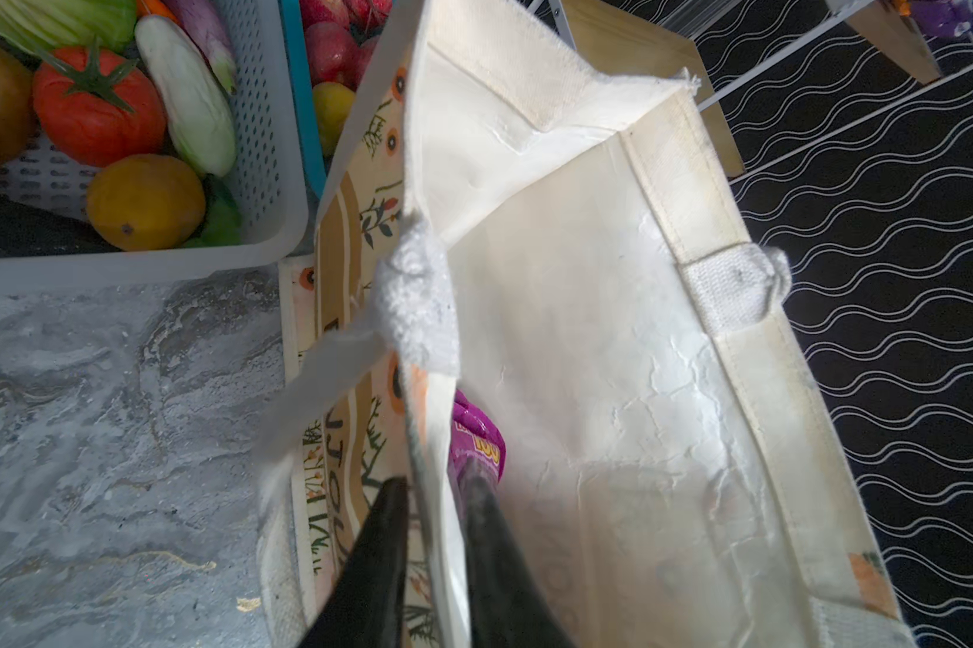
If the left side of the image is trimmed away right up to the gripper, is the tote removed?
no
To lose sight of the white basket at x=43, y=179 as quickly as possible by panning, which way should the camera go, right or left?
right
